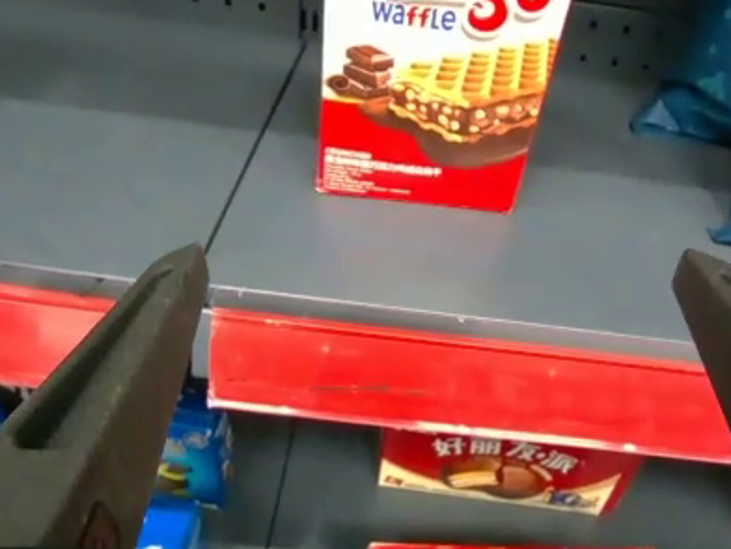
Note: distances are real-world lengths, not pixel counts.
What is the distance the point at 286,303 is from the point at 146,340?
150 millimetres

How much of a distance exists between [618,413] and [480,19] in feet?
0.58

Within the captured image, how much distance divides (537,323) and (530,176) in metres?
0.12

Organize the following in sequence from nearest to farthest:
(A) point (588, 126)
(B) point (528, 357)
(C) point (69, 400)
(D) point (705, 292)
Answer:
(C) point (69, 400)
(D) point (705, 292)
(B) point (528, 357)
(A) point (588, 126)

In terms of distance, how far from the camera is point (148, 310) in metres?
0.10

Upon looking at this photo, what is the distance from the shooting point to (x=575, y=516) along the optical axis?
62.9cm

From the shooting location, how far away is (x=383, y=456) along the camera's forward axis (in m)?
0.62

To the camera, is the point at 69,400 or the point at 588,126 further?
the point at 588,126

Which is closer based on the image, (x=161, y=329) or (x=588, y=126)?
(x=161, y=329)

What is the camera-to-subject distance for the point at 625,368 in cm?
23.7

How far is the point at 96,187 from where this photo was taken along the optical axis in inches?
11.65

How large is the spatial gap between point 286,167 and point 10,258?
13.4 cm

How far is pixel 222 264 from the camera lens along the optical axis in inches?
10.22

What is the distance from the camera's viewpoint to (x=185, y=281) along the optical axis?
0.369 ft

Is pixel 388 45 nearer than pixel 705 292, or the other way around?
pixel 705 292

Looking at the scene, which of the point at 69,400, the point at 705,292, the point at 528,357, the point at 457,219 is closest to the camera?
the point at 69,400

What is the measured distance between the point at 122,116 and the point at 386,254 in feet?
0.60

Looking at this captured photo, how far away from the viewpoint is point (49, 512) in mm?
69

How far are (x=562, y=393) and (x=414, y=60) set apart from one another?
0.16 meters

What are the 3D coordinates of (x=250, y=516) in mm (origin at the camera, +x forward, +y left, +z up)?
(606, 113, -240)

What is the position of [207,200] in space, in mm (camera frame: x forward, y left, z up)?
(296, 75, 35)

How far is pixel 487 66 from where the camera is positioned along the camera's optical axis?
0.891 ft

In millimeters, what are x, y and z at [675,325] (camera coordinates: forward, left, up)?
(245, -130, -21)
